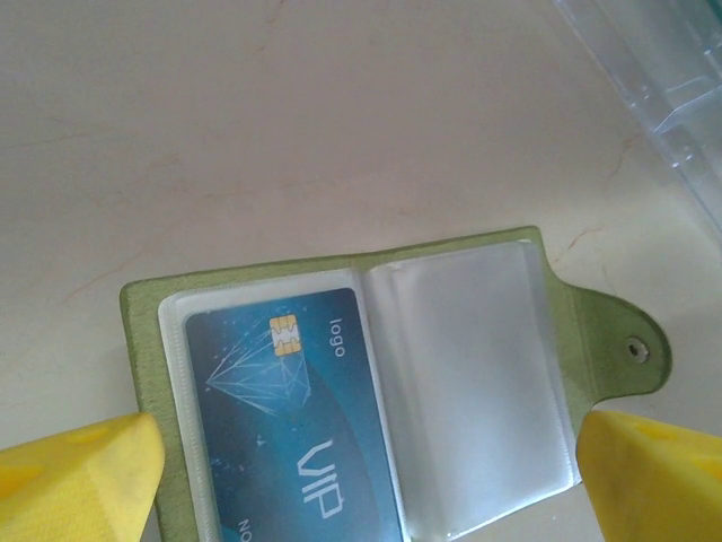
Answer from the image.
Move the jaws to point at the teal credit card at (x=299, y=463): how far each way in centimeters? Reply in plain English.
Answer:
Depth aside, aligning with the teal credit card at (x=299, y=463) needs a move of 1.9 centimeters left and 3.1 centimeters down.
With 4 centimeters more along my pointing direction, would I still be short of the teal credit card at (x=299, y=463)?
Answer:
no
